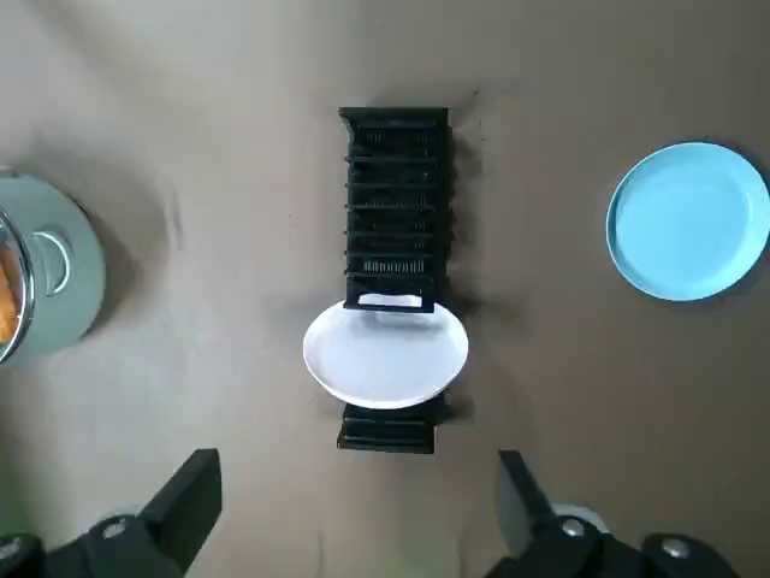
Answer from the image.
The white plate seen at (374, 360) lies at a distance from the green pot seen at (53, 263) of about 38.8 centimetres.
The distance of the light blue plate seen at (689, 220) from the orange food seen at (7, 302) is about 80.8 centimetres.
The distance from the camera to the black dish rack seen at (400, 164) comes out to 54.9 centimetres.
